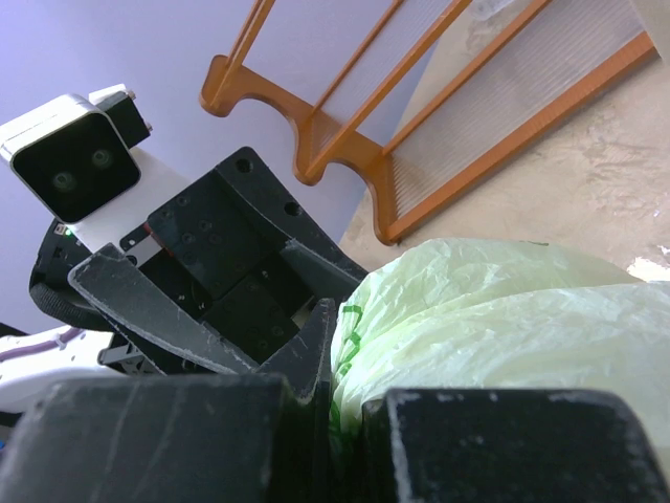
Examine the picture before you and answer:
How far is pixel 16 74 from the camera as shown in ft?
1.73

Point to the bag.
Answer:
(503, 314)

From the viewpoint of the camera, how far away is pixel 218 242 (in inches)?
7.59

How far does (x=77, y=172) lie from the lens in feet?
0.58

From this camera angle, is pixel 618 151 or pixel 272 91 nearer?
pixel 618 151

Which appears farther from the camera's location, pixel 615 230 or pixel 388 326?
pixel 615 230

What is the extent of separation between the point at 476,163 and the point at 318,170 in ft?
0.63

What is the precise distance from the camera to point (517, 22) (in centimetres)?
50.6

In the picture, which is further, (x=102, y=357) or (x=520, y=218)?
(x=520, y=218)

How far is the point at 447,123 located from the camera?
1.876 ft

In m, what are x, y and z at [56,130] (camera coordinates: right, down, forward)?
(-0.115, -0.051, 0.163)

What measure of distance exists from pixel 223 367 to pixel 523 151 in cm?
40.8

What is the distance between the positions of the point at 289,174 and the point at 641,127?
49.0 centimetres

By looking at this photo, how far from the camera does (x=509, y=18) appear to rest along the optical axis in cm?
53.7

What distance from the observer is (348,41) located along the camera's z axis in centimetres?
65.7

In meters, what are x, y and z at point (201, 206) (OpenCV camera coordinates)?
(-0.067, -0.024, 0.193)

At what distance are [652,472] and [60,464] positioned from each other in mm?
43

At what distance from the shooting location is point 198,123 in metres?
0.62
